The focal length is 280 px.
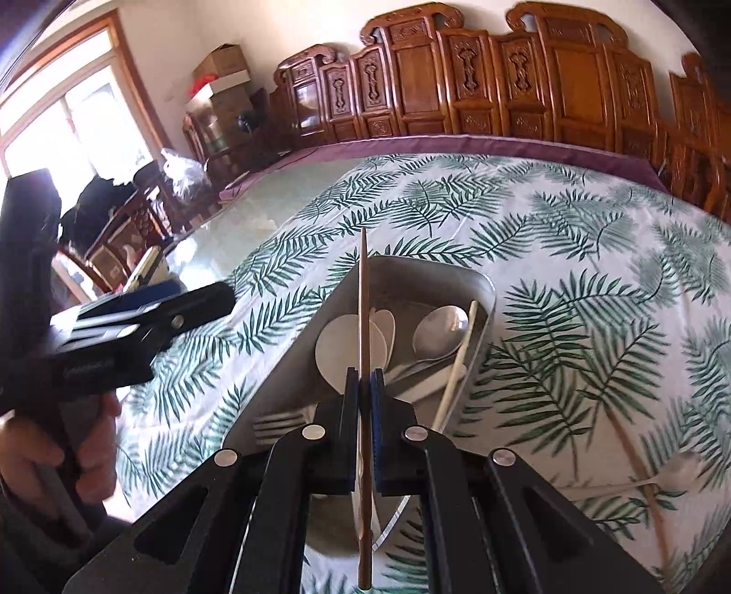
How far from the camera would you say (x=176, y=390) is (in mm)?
274

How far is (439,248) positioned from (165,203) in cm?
139.9

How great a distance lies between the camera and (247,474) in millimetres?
65

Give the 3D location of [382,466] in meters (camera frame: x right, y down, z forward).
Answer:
(0.005, 0.044, 0.069)

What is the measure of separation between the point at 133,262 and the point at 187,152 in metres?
1.02

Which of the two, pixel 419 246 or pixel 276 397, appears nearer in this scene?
pixel 276 397

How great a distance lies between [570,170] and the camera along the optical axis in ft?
1.19

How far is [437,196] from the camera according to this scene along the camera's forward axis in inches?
15.65

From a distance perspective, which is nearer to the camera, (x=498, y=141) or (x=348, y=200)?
(x=348, y=200)

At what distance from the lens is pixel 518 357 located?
0.643ft

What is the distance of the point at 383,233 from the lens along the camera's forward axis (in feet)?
1.19

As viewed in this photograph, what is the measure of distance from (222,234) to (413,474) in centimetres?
63.5

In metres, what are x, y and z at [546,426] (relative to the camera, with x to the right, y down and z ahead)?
(0.126, 0.082, 0.152)

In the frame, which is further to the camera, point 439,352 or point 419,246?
point 419,246

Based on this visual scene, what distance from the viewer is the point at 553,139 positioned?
0.75 metres

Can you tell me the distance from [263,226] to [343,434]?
0.51 meters

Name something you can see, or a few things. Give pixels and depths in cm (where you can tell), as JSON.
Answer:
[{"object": "grey tray", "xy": [484, 293], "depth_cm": 19.4}, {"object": "white spoon", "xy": [672, 469]}, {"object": "brown chopstick", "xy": [364, 320], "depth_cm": 14.8}]

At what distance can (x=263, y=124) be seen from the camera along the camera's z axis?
1.45 metres
